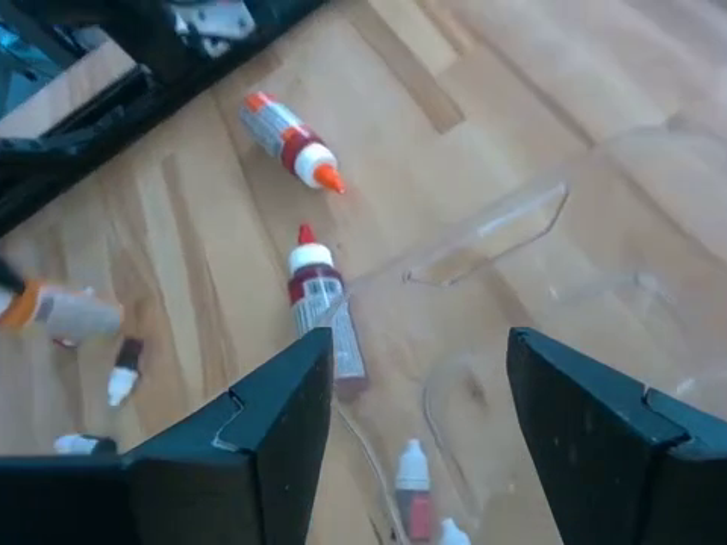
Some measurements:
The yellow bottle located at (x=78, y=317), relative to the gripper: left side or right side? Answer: left
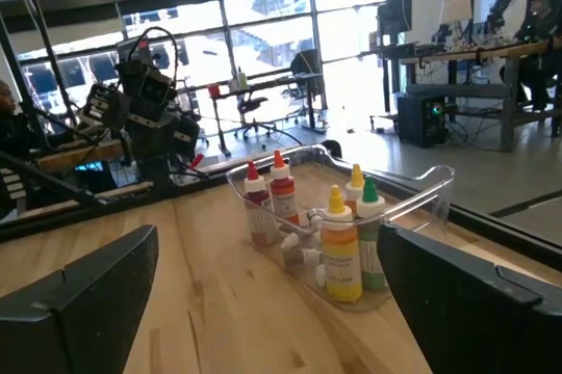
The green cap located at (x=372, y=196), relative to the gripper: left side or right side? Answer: right
